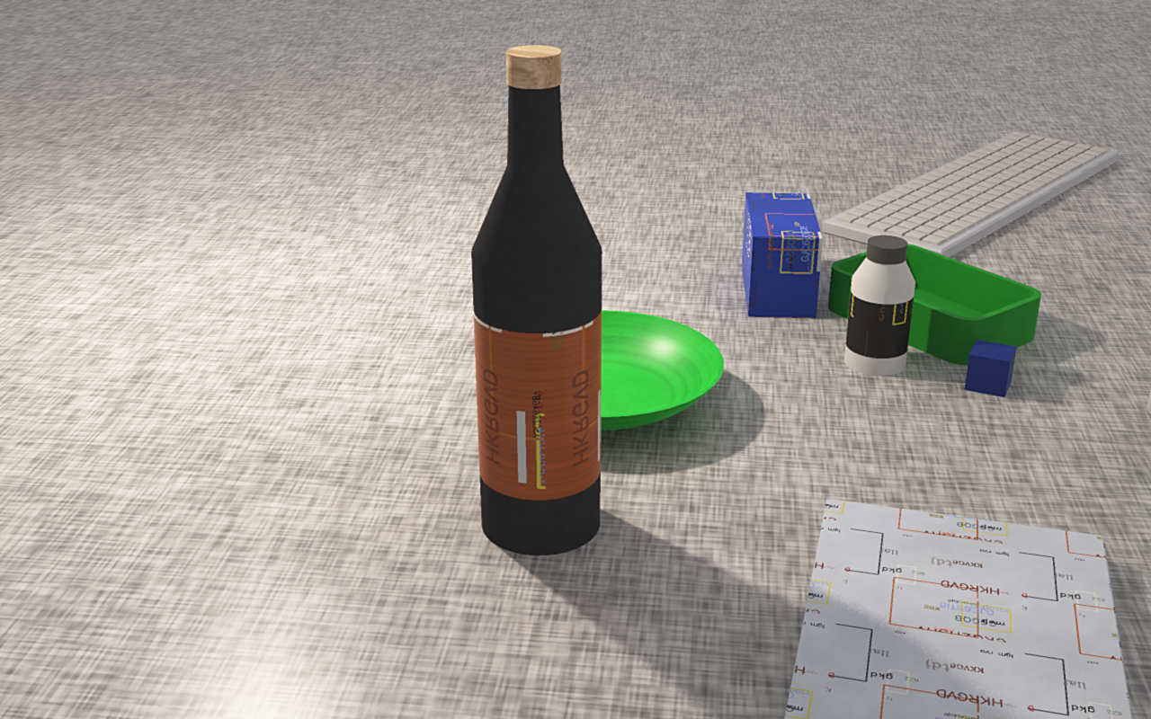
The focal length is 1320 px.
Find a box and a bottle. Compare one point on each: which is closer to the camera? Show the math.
Box: at (780, 255), depth: about 111.5 cm
Bottle: at (880, 309), depth: about 101.4 cm
Comparison: 101.4 < 111.5
Closer: bottle
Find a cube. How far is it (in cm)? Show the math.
Location: (990, 368)
Edge pixels: (985, 394), (994, 342)
Apparent span = sqrt((994 - 985)^2 + (394 - 342)^2) = 53 px
Actual span: about 4.0 cm
Distance = focal length * actual span / apparent span = 1320 * 4.0 / 53 = 99.6 cm
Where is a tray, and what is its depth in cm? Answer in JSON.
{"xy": [956, 297], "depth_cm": 116.0}
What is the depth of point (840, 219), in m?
1.322
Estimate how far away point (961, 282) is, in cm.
115.1
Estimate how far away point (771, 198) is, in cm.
120.0
